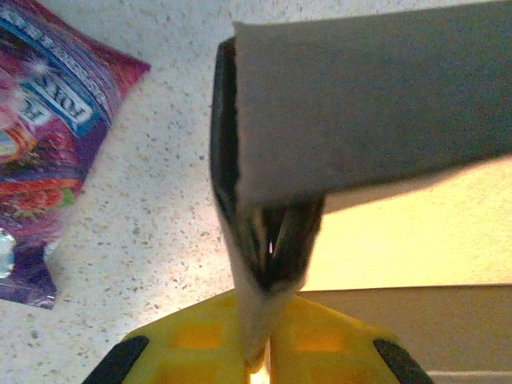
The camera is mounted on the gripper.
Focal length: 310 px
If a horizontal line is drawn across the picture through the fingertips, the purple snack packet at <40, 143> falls above it.
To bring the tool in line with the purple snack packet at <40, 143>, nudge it left.
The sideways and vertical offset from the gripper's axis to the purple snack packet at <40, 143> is 10.4 cm to the left and 2.7 cm up.
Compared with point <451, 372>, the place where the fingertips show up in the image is higher.
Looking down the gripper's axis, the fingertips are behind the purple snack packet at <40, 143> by 7.0 cm.
